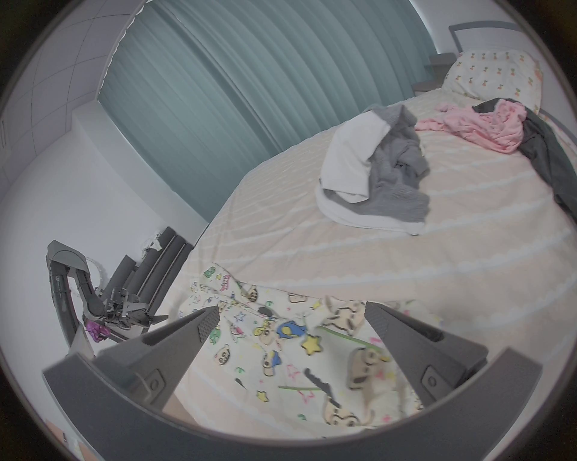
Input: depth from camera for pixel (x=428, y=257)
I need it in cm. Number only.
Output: 17.4
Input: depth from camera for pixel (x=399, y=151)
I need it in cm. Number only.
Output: 24.8
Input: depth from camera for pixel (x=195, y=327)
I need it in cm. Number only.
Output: 6.4
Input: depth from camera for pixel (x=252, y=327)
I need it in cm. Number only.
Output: 23.8
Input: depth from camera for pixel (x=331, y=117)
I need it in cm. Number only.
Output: 109.0
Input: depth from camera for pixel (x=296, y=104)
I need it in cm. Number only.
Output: 105.8
